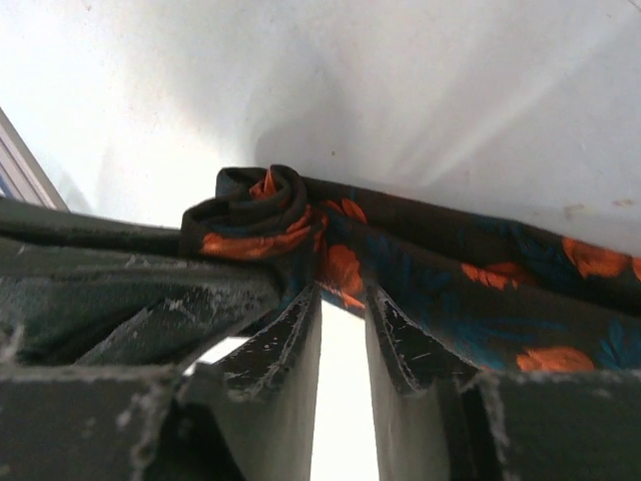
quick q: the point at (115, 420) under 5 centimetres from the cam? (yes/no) yes
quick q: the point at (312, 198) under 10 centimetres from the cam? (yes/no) no
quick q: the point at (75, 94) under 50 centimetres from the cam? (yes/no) yes
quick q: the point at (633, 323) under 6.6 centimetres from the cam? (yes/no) no
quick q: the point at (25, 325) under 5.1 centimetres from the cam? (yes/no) no
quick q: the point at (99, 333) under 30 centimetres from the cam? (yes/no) yes
